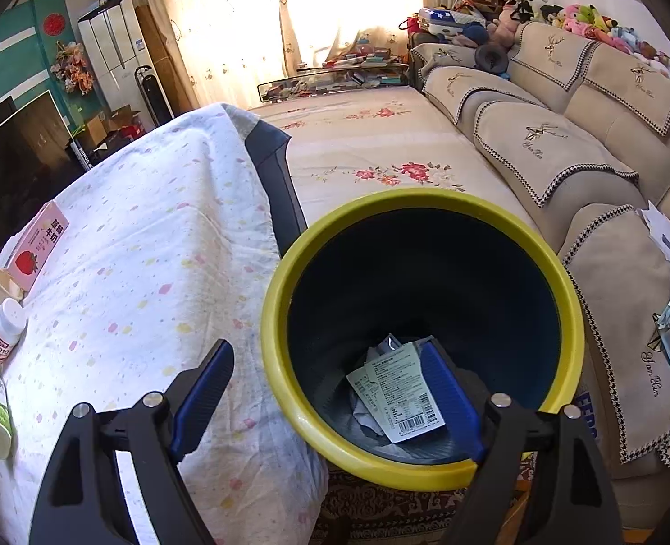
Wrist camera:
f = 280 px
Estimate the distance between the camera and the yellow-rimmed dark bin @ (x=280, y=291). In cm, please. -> Roughly 19.0 centimeters from the viewpoint.
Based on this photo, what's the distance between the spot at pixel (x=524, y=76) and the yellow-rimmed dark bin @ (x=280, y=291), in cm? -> approx 192.8 centimeters
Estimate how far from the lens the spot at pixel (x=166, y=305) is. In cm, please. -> Roughly 14.0 centimeters from the viewpoint.
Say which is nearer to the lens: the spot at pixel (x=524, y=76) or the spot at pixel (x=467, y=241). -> The spot at pixel (x=467, y=241) is the nearer one.
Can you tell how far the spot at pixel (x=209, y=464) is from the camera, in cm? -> Maybe 9.4 centimeters.
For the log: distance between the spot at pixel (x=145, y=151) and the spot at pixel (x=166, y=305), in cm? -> 29.2 centimeters or so.
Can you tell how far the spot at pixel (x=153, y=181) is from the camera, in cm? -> The camera is 24.7 centimeters from the spot at pixel (x=153, y=181).
